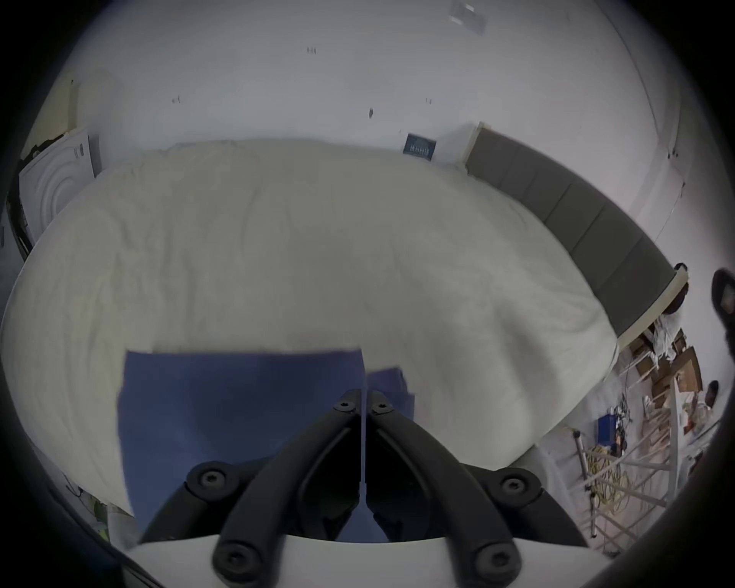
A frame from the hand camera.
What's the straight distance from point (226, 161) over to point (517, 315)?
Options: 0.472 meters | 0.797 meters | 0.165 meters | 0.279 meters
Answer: 0.797 meters
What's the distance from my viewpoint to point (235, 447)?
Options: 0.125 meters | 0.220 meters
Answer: 0.125 meters
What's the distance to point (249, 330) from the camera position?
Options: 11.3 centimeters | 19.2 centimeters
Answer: 19.2 centimeters
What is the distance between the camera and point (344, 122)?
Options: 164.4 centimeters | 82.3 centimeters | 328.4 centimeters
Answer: 82.3 centimeters
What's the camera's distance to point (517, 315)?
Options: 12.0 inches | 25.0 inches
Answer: 12.0 inches
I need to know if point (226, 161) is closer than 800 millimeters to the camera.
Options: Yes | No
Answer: Yes
